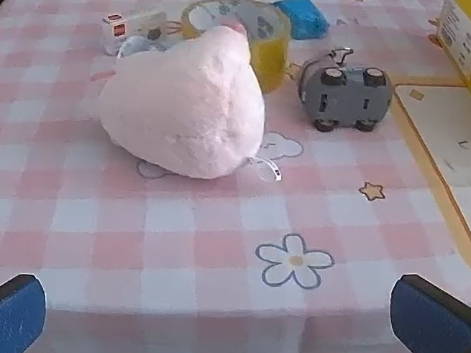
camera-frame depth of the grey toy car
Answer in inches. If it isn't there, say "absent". around 13.9 in
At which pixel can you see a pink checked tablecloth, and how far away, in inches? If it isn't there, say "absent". (120, 241), 11.1 in
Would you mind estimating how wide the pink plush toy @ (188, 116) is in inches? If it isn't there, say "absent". around 3.7 in
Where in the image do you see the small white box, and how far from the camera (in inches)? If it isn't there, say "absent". (131, 26), 17.2 in
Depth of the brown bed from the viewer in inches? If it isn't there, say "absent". absent
